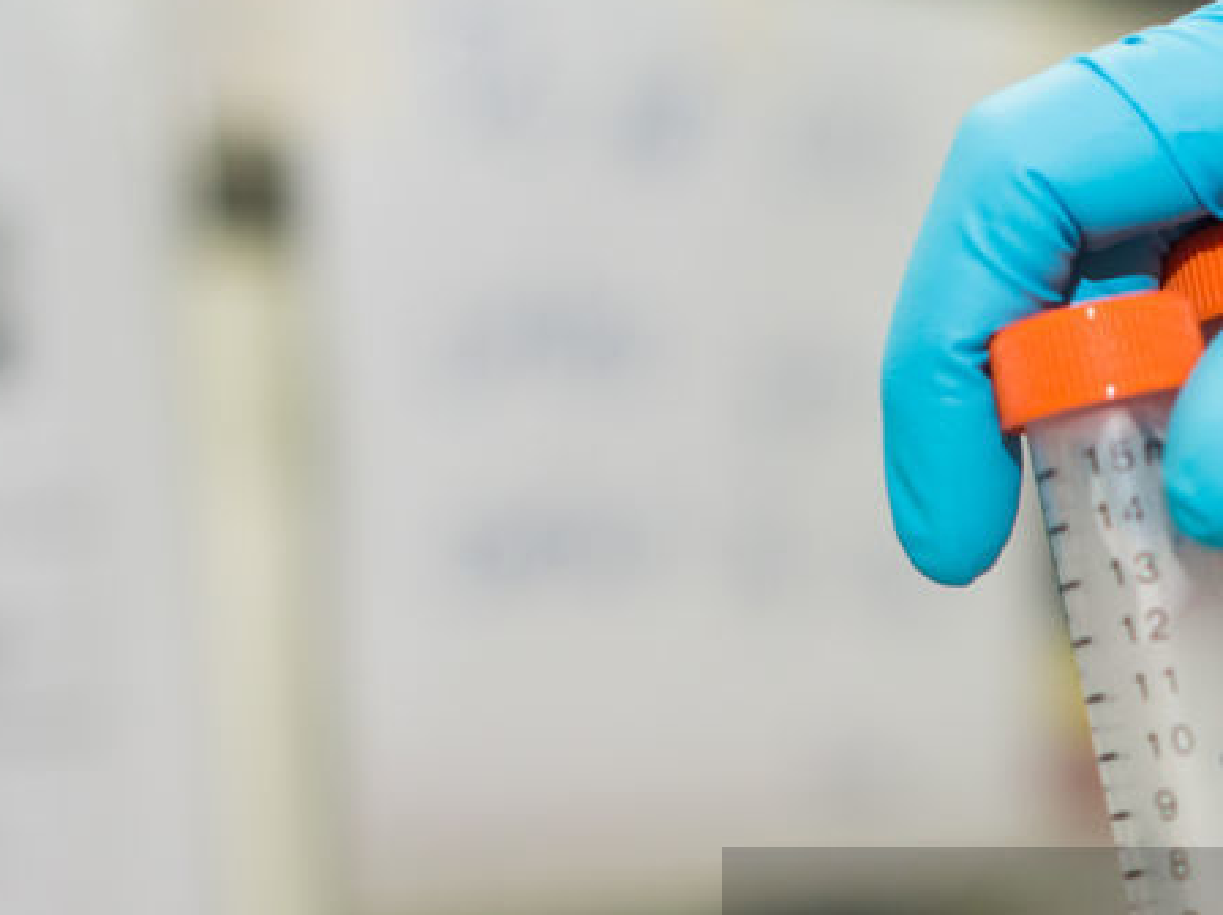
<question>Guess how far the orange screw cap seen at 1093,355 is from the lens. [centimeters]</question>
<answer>41.0 centimeters</answer>
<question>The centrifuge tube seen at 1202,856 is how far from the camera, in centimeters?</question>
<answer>41.8 centimeters</answer>
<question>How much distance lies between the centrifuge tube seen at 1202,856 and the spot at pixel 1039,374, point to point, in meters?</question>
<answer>0.050 meters</answer>
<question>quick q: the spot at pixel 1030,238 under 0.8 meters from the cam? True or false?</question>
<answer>true</answer>
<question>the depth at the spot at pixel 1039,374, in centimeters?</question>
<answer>41.2 centimeters</answer>
